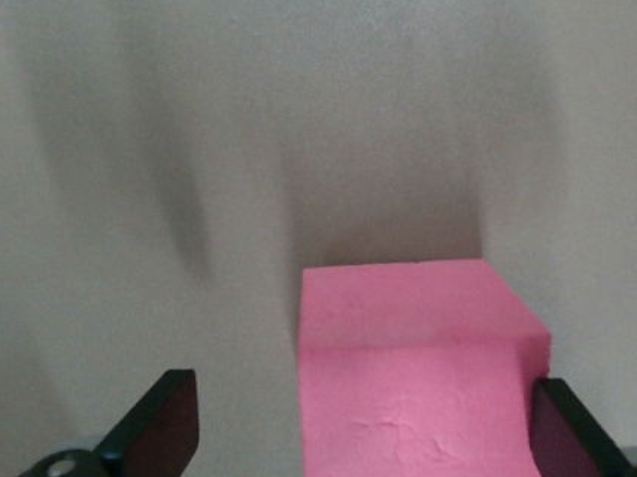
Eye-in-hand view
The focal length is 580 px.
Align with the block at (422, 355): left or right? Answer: To center on the block at (422, 355), the arm must translate right.
